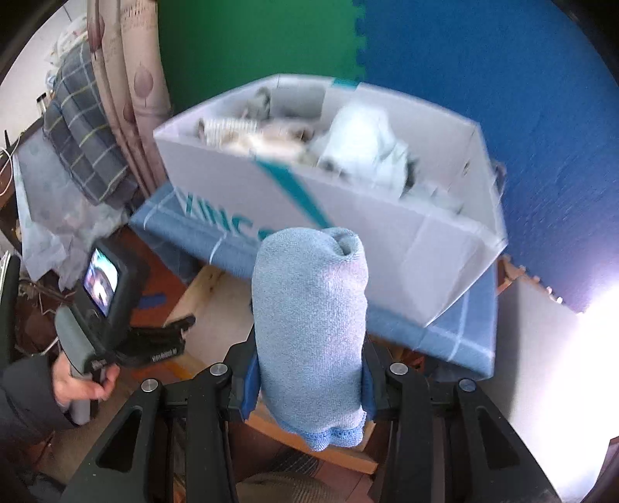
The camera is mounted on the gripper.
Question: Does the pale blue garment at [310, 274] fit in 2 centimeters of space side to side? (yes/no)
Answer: No.

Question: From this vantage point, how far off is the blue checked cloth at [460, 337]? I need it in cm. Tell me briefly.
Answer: Roughly 17.3 centimeters from the viewpoint.

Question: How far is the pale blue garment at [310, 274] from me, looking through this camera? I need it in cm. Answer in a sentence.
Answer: The depth is 8.0 centimeters.

